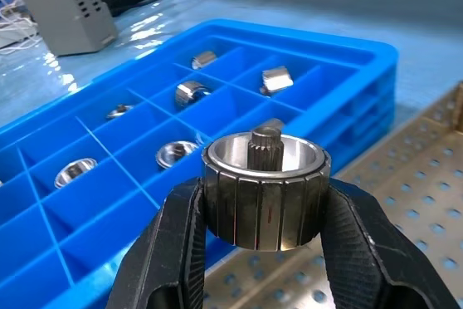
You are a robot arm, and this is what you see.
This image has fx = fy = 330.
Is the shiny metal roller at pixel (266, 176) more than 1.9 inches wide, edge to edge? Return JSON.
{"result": false}

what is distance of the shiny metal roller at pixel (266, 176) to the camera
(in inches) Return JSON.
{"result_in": 3.1}

